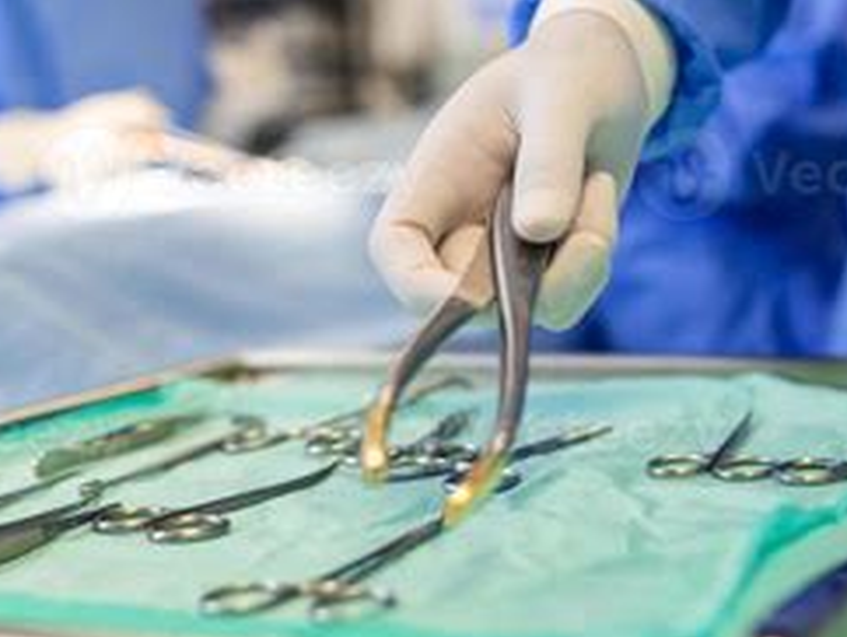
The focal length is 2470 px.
[request] Distance of the white latex glove at (x=533, y=141) from the lens, in millimeters? Roughly is fine.
[reply] Approximately 1031 mm.
[request] open gripper how much for the white latex glove at (x=533, y=141), in millimeters? Roughly is fine.
[reply] The white latex glove at (x=533, y=141): about 89 mm.
